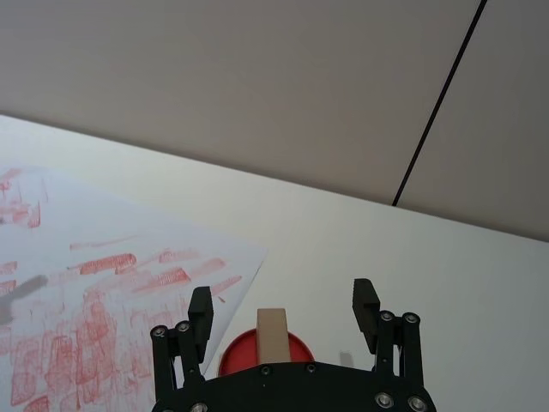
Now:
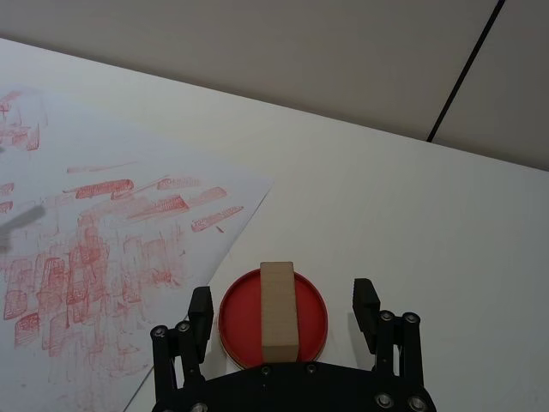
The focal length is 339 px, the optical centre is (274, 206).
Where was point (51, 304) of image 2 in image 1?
[59, 385]
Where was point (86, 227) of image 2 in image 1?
[92, 303]
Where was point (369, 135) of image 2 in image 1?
[346, 203]
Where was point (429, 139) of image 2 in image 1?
[394, 203]
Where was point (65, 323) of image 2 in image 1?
[76, 404]
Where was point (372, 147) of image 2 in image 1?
[350, 214]
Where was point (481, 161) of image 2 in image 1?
[443, 225]
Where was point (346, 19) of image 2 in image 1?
[324, 109]
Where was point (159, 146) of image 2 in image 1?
[158, 219]
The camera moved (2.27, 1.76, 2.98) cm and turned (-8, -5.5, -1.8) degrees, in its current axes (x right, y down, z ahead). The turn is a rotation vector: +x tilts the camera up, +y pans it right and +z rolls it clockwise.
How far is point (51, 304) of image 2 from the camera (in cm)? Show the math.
Match in image 1: (59, 385)
Lens distortion: small
Corrected for the turn = (59, 385) rotated by (8, 5.5, 1.8) degrees = (109, 315)
Disparity in x = 109 − 51 = 58 px
Pixels from centre = 109 − 274 = -165 px
Depth = (focal length × move right − pixels from centre × move ahead) / disparity = (339 × 2.27 − (-165) × 2.98) / 58 = (769.53 − (-491.7)) / 58 = 1261.23 / 58 = 21.7 cm
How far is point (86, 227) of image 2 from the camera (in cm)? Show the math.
Match in image 1: (92, 303)
Lens distortion: small
Corrected for the turn = (92, 303) rotated by (8, 5.5, 1.8) degrees = (134, 246)
Disparity in x = 134 − 86 = 48 px
Pixels from centre = 134 − 274 = -140 px
Depth = (focal length × move right − pixels from centre × move ahead) / disparity = (339 × 2.27 − (-140) × 2.98) / 48 = (769.53 − (-417.2)) / 48 = 1186.73 / 48 = 24.7 cm
